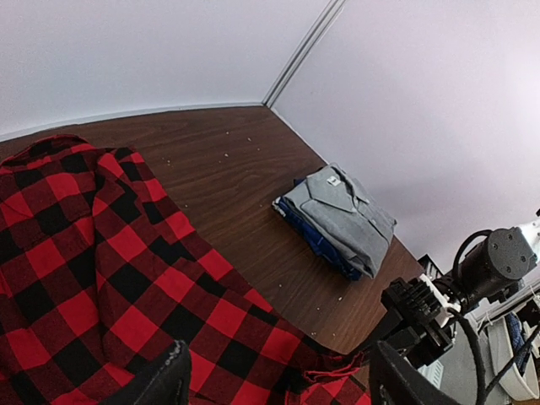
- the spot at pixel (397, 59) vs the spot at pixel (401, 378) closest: spot at pixel (401, 378)
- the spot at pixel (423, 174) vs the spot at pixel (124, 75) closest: spot at pixel (124, 75)
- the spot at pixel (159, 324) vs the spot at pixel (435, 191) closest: spot at pixel (159, 324)
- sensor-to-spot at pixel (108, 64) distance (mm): 393
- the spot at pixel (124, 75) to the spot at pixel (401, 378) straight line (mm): 574
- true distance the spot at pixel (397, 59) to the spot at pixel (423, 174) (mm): 328
